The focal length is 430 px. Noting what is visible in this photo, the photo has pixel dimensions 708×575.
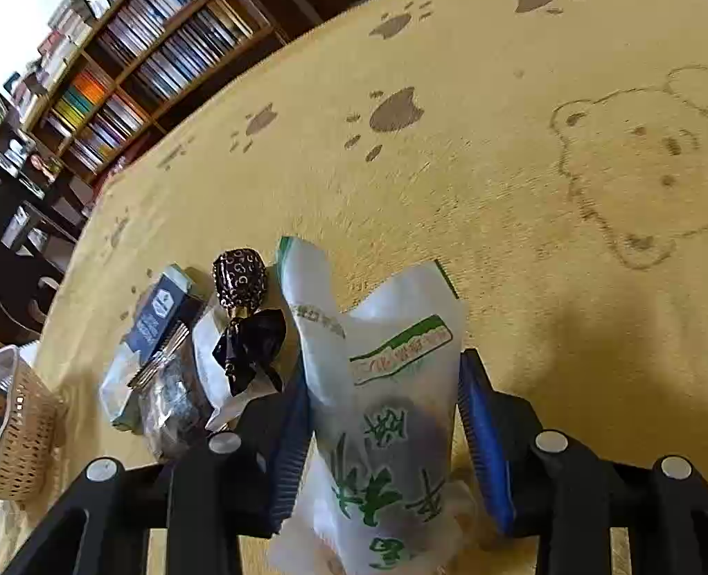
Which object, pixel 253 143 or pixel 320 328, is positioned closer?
pixel 320 328

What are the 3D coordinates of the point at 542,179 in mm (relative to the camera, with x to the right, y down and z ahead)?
(81, -46, 167)

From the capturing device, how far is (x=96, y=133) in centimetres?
189.8

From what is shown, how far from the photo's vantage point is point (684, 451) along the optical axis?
0.091 meters

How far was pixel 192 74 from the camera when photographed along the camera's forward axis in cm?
159.2

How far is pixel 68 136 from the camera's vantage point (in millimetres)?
1915

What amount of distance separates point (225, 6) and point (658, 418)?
172.7 centimetres

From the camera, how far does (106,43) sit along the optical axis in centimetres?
144.8

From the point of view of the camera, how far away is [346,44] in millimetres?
355

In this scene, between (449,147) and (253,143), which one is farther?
(253,143)

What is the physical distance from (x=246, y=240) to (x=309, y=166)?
0.065 metres

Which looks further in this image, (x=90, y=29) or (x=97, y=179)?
(x=97, y=179)

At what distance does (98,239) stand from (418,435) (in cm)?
51.7

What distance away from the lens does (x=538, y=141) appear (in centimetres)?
17.8

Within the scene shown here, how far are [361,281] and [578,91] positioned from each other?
14.5 cm

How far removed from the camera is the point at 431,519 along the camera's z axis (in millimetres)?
104

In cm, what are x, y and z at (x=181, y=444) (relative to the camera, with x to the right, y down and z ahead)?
(-9.1, 8.3, 20.1)

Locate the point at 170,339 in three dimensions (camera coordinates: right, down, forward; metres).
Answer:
(-0.111, 0.033, 0.241)

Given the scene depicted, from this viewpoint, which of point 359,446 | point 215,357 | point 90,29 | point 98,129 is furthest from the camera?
point 98,129

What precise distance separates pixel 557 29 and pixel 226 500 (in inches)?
11.11

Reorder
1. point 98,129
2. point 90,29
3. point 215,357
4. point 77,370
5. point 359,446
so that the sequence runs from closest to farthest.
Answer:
point 359,446, point 215,357, point 77,370, point 90,29, point 98,129

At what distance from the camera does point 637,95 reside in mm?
154

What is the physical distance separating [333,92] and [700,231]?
28.0 centimetres
